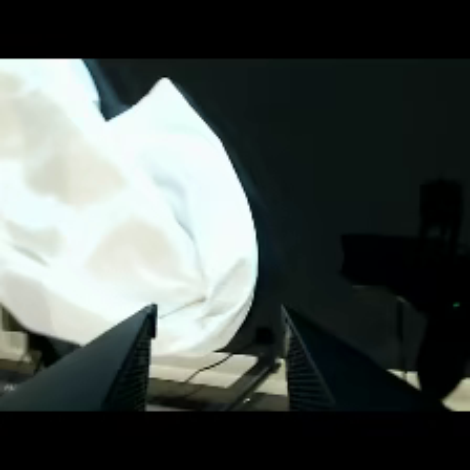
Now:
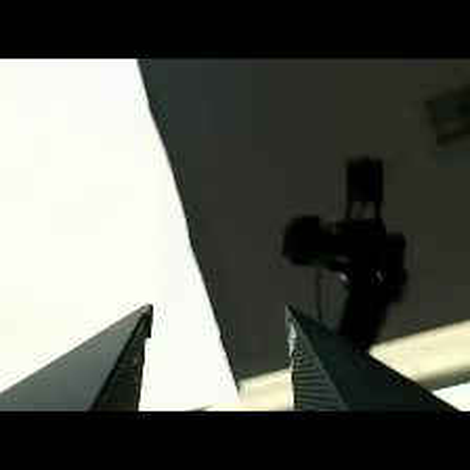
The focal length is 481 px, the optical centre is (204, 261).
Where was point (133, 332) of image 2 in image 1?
on the gripper
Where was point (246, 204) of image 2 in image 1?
out of view
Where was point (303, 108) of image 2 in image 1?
out of view
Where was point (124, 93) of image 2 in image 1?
out of view
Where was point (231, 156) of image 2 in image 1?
out of view
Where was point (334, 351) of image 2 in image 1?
on the gripper
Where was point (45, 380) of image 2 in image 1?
on the gripper
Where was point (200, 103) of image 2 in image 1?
out of view
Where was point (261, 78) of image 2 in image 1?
out of view
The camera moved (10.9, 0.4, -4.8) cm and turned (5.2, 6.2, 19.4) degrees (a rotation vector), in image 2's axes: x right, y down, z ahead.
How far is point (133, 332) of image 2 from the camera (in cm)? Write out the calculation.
In image 1: it moves with the camera, so can't triangulate
Depth ≈ 14.4 cm
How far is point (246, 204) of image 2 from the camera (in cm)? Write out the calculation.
In image 1: out of view, so can't triangulate
Depth ≈ 33.3 cm
